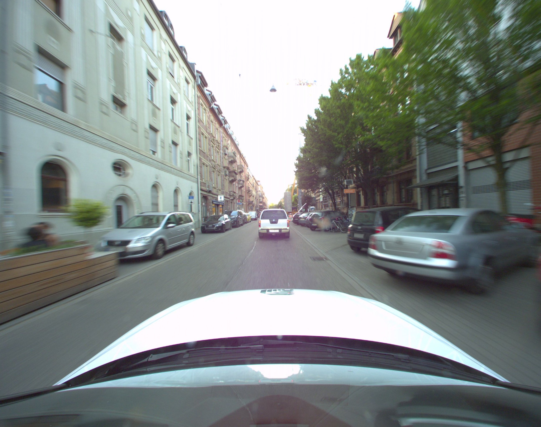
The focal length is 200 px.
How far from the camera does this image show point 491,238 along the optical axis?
3.72m

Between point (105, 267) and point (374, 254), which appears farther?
point (105, 267)

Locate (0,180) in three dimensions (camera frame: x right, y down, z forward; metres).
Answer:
(-7.96, -0.92, 5.88)

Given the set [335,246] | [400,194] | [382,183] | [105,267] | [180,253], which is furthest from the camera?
[382,183]

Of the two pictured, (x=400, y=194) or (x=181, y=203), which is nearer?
(x=181, y=203)

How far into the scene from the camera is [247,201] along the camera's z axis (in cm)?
5831

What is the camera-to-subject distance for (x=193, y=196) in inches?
712

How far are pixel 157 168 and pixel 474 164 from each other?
20.2 m

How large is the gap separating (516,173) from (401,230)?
1158cm

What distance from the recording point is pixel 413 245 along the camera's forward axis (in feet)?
11.7

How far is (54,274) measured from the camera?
11.6 feet

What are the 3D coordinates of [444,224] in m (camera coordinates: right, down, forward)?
(3.17, 0.22, 3.77)

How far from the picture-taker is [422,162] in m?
16.2

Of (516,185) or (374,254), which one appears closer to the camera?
(374,254)

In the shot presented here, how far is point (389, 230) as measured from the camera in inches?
170

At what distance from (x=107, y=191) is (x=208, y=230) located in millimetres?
6834

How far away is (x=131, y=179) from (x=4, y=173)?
213 inches

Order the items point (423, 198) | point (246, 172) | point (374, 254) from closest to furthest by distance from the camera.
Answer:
point (374, 254), point (423, 198), point (246, 172)

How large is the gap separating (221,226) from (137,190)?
6.00 m

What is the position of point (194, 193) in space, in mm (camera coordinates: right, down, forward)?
(-8011, -1856, 20394)

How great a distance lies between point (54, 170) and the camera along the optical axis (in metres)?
9.24

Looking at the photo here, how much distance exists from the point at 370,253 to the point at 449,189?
17168 mm

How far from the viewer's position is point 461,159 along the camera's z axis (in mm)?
12854
